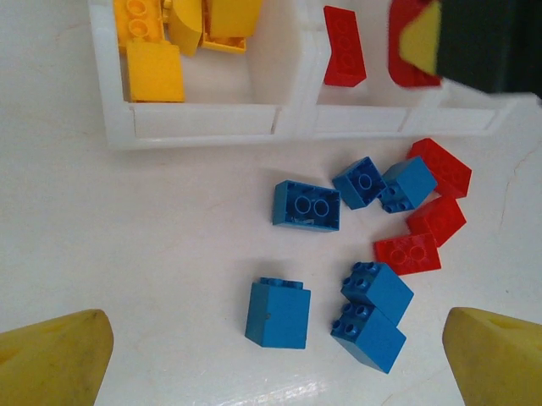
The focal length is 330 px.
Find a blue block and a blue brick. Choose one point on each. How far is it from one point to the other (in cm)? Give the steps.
Blue block: pixel (277, 320), depth ~ 21.3 cm
Blue brick: pixel (373, 285), depth ~ 24.8 cm
Difference across the image ~ 7.4 cm
Depth difference = 24.8 - 21.3 = 3.5 cm
Straight-line distance = sqrt(difference across the image**2 + depth difference**2) = sqrt(7.4**2 + 3.5**2) = 8.2 cm
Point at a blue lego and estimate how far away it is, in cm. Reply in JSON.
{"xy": [362, 330], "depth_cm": 23.9}
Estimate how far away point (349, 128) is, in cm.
25.6
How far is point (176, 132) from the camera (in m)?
0.202
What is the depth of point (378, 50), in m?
0.302
